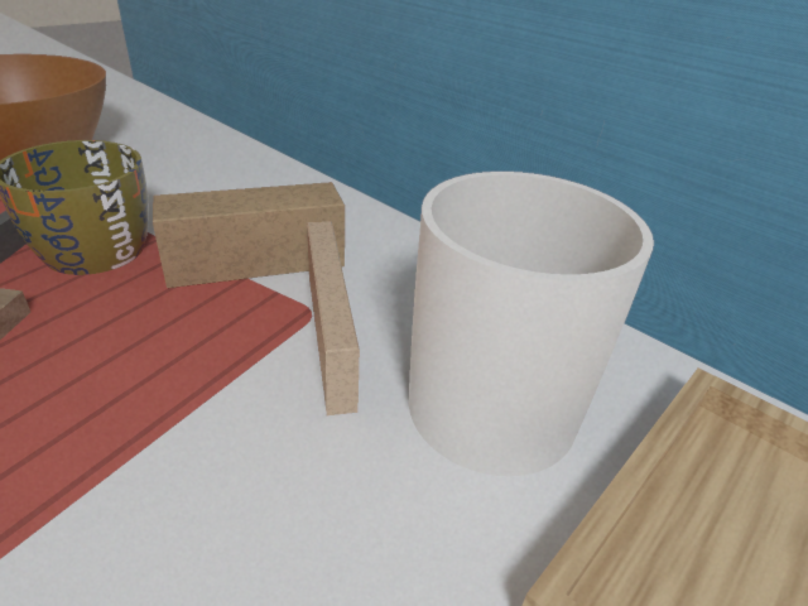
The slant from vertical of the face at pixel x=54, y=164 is 2°.
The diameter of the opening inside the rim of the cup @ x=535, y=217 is 7.4 cm.
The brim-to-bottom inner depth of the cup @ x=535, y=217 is 9.3 cm.
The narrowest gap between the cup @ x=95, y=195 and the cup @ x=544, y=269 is 17.6 cm.
